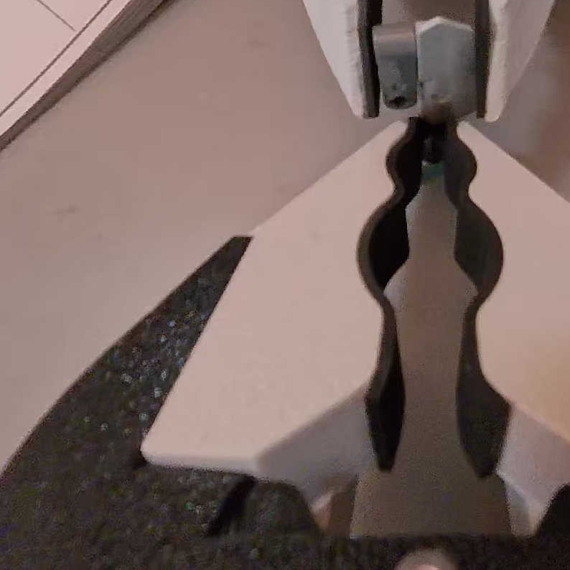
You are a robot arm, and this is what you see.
**Range to the surface at <538, 488>? In m, please. Roughly is fine.**
0.07 meters

**What's the range from the camera to the surface at <378, 533>? In m, please. Roughly is fine.**
0.15 meters

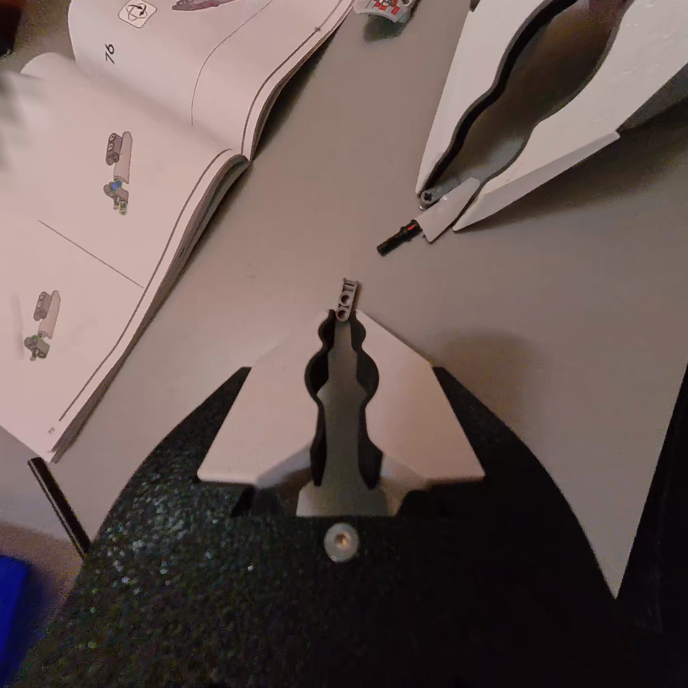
**Range to the open instruction booklet near <123, 178>? In m, please. Roughly is fine.**
0.15 meters

**What's the range from the camera to the surface at <81, 430>? In m, please. Roughly is fine.**
0.16 meters

